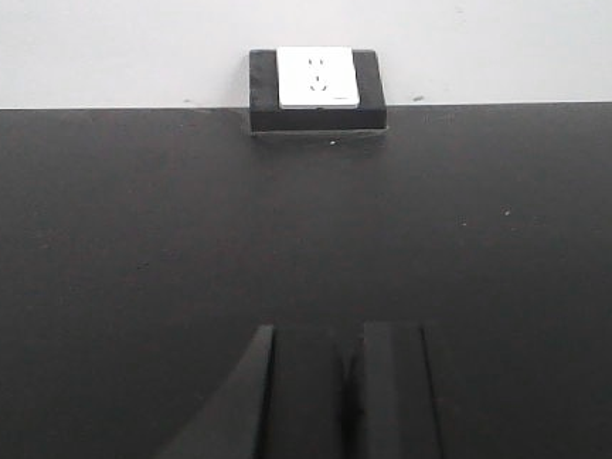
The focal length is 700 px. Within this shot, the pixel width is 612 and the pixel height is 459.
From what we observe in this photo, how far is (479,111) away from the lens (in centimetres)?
83.2

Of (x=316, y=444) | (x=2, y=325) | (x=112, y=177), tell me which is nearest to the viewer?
(x=316, y=444)

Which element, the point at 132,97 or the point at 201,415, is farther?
the point at 132,97

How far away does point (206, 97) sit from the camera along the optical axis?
82.5 cm

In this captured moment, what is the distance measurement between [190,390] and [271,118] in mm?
422

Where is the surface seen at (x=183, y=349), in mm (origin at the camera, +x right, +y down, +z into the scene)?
(-70, 69, 411)

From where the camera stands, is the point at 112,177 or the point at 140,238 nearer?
the point at 140,238

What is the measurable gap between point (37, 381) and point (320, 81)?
1.558 ft

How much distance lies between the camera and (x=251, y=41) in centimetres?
79.8

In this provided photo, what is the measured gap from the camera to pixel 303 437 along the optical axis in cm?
9.3

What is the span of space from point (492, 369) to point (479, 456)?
2.65 inches

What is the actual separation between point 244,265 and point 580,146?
0.41 meters

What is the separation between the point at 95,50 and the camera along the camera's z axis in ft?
2.58

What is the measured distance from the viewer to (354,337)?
0.42 metres

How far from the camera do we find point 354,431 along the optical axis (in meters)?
0.09

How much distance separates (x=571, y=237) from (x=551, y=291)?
0.09 m

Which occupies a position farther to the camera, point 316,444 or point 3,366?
point 3,366

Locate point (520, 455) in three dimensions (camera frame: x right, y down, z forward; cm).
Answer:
(10.3, 10.8, 33.6)

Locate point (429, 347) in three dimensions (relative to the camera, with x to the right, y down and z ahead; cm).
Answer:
(7.3, 7.0, 41.1)

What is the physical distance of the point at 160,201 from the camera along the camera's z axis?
1.946 ft

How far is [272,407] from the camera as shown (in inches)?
3.85

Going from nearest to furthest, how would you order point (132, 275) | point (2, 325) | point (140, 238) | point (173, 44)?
point (2, 325)
point (132, 275)
point (140, 238)
point (173, 44)

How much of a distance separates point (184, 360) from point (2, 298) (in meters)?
0.14
